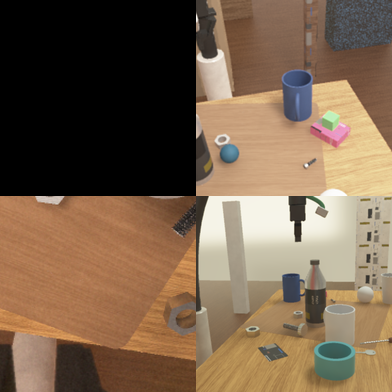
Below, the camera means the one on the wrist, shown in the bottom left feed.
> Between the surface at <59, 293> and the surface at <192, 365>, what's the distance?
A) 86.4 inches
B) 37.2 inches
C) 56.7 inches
C) 56.7 inches
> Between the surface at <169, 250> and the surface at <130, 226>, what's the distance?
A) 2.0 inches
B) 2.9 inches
A) 2.0 inches
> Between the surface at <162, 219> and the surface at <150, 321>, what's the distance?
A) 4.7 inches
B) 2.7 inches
A) 4.7 inches
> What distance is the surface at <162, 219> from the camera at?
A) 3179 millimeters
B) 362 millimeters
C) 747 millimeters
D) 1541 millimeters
B) 362 millimeters
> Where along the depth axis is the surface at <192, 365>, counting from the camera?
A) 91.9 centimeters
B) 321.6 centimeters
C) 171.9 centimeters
C) 171.9 centimeters
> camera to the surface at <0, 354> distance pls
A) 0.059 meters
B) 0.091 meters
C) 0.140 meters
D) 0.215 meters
B) 0.091 meters
